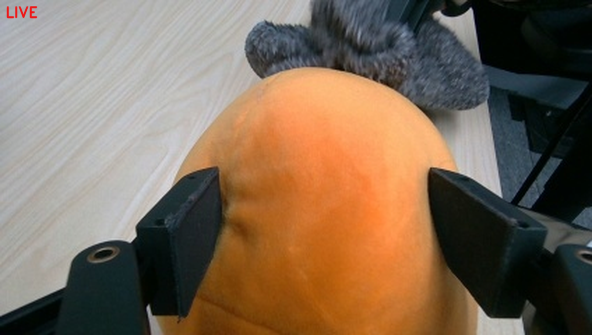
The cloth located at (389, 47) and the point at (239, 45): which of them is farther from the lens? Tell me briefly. That's the point at (239, 45).
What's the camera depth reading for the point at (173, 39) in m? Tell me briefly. It's 0.298 metres away.
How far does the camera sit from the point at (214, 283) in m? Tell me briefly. That's 0.082 metres.
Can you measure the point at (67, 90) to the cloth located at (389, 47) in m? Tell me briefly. Best guess: 0.255 metres.
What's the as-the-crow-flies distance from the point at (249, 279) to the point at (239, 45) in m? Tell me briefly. Roughly 0.270 metres.
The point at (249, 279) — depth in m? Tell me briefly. Around 0.076 metres.
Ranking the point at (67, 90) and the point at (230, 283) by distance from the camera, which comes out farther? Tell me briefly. That's the point at (67, 90).
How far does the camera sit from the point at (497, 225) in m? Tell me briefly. It's roughly 0.060 metres from the lens.
